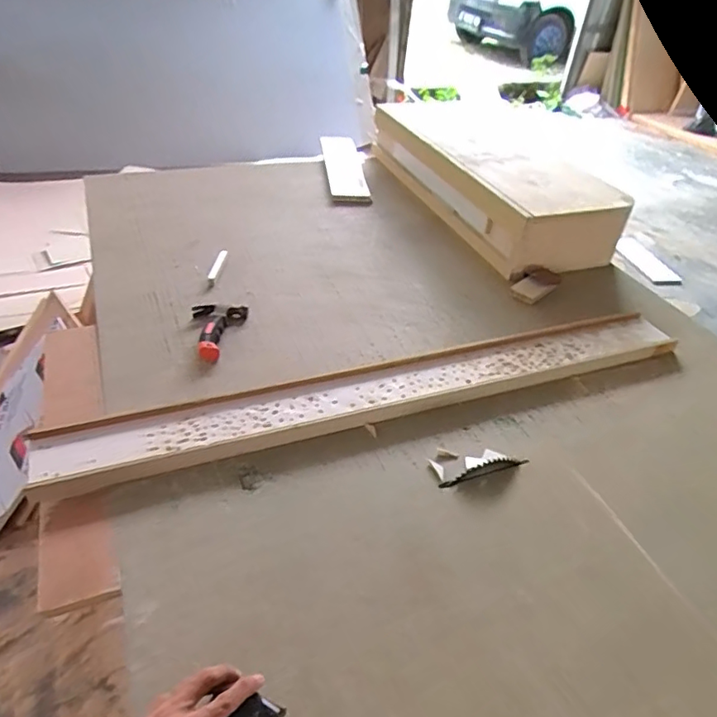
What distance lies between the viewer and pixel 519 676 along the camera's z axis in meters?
0.615

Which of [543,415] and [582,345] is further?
[582,345]

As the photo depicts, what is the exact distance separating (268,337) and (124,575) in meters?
0.495

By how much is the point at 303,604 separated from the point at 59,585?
285mm

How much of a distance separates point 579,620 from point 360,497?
31.2cm

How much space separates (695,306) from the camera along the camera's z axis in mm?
2467

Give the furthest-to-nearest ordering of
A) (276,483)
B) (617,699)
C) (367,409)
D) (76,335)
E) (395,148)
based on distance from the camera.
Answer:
(395,148) → (76,335) → (367,409) → (276,483) → (617,699)

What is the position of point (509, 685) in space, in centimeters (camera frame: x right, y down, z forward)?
(16.2, 35.3, 60.6)

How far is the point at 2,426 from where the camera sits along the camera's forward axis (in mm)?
1608

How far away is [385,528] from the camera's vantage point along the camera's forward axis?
0.759 meters

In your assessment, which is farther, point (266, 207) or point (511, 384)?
point (266, 207)

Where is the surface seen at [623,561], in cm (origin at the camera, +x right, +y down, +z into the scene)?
(34.8, 26.6, 73.8)

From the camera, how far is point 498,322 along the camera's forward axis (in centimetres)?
115.9

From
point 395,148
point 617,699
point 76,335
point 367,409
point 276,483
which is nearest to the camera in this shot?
point 617,699

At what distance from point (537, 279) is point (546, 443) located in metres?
0.475

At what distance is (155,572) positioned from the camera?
68.7cm

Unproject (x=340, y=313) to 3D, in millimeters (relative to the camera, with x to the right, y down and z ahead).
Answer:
(-37, -93, 1141)

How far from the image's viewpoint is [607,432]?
2.997 feet

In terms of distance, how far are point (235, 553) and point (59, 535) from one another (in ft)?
0.734

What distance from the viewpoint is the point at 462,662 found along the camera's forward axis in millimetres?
619

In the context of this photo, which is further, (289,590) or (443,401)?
(443,401)

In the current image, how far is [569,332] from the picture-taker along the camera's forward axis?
110.4 cm

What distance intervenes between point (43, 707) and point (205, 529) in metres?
0.901
